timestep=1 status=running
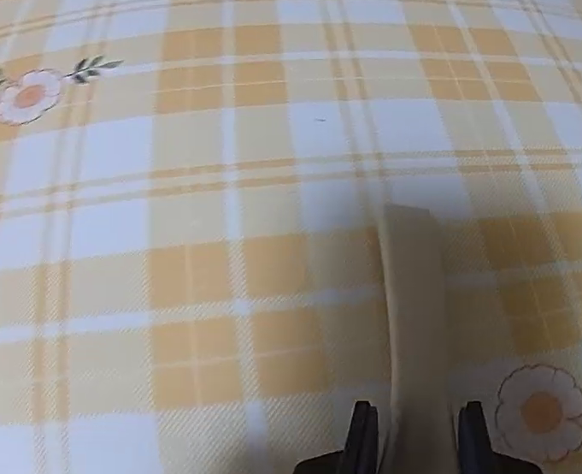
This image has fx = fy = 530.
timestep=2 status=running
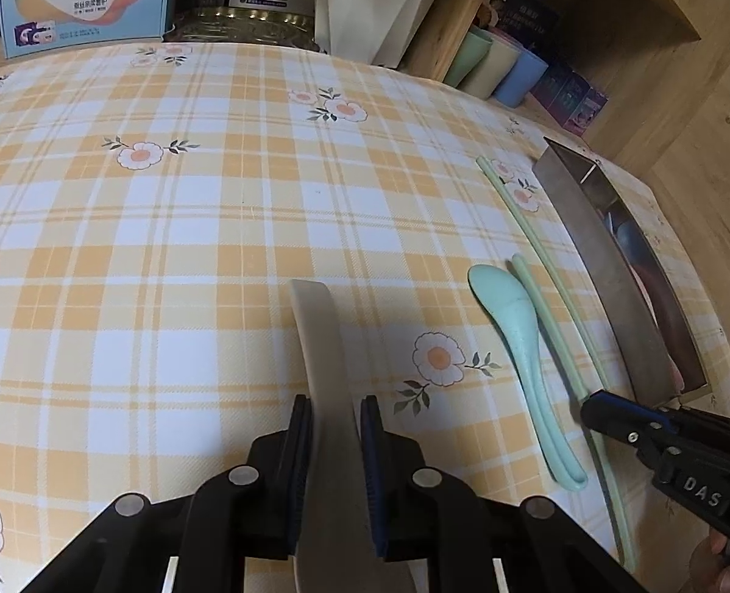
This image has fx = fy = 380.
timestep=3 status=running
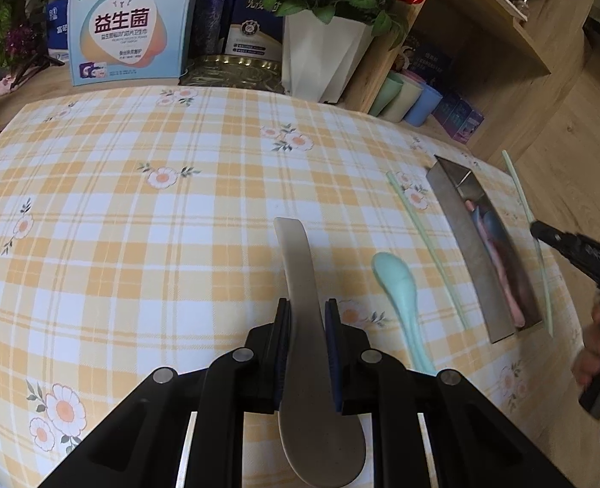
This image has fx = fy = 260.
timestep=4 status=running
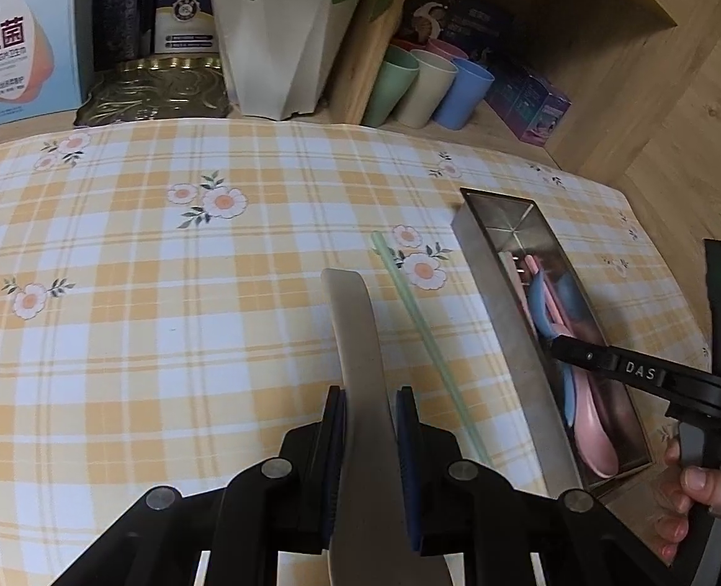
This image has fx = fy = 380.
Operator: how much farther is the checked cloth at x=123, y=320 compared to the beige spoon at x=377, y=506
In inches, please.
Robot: 4.4
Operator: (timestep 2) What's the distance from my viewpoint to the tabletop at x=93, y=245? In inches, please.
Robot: 6.0
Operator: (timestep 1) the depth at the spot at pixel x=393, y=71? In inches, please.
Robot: 7.8
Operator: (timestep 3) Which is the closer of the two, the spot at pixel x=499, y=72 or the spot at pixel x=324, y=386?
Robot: spot at pixel x=324, y=386
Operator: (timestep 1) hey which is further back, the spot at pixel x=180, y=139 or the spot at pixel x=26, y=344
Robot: spot at pixel x=180, y=139
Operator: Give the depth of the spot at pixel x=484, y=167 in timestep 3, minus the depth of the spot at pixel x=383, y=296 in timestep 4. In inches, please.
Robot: 9.5
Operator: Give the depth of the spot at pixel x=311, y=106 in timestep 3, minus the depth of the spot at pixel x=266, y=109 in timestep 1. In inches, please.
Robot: 8.2
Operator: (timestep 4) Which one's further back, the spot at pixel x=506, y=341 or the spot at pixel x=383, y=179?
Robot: spot at pixel x=383, y=179
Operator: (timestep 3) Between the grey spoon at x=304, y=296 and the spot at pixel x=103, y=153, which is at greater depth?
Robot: spot at pixel x=103, y=153
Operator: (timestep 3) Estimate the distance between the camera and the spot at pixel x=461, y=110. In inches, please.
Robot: 22.1
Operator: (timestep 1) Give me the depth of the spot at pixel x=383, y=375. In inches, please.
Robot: 5.4
